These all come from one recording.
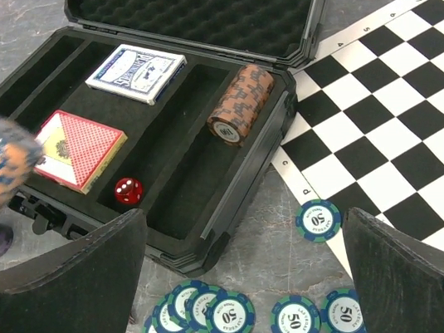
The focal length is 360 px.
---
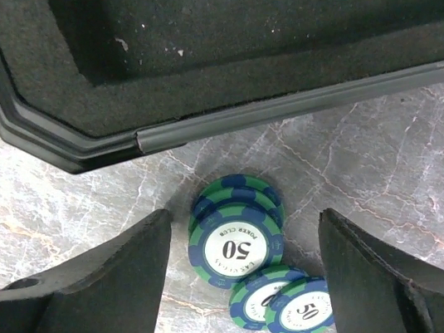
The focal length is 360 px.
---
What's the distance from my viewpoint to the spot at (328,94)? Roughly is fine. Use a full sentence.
From the lens, the spot at (328,94) is about 80 mm away.
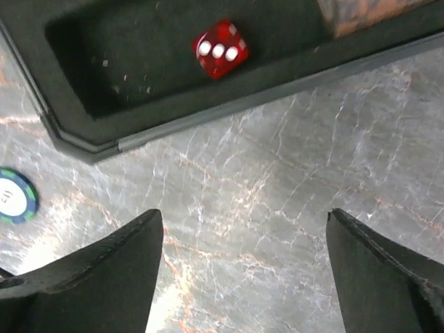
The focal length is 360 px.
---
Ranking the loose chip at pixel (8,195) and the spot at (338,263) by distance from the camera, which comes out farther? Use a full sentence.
Between the loose chip at pixel (8,195) and the spot at (338,263), the one lying at greater depth is the loose chip at pixel (8,195).
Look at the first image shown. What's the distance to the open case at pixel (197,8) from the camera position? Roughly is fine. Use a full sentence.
The estimated depth of the open case at pixel (197,8) from the camera is 407 mm.
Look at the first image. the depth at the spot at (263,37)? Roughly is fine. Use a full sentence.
In camera coordinates, the spot at (263,37) has a depth of 371 mm.
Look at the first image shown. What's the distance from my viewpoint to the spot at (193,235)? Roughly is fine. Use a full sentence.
The spot at (193,235) lies at roughly 275 mm from the camera.
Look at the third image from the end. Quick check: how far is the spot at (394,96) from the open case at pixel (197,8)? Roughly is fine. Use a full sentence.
The open case at pixel (197,8) lies at a distance from the spot at (394,96) of about 235 mm.
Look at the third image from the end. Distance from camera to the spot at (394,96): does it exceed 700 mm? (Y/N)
N
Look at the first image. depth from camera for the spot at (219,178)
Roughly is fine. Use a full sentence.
The range from the camera to the spot at (219,178) is 322 mm.
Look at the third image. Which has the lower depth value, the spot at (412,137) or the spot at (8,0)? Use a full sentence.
Weighing the spot at (412,137) against the spot at (8,0) for camera distance, the nearer is the spot at (8,0).
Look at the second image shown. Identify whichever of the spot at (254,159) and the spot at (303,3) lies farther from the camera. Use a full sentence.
Comparing the spot at (254,159) with the spot at (303,3), the object at greater depth is the spot at (254,159).
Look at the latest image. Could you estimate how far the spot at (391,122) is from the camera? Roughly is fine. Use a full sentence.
The spot at (391,122) appears at a camera distance of 192 mm.
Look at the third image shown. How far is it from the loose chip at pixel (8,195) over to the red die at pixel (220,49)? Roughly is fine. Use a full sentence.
The loose chip at pixel (8,195) and the red die at pixel (220,49) sit about 189 mm from each other.
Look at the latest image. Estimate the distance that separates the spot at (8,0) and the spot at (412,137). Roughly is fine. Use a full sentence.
The estimated distance from the spot at (412,137) to the spot at (8,0) is 198 mm.
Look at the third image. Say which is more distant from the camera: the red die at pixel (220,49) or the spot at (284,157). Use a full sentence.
Comparing the red die at pixel (220,49) with the spot at (284,157), the object at greater depth is the spot at (284,157).
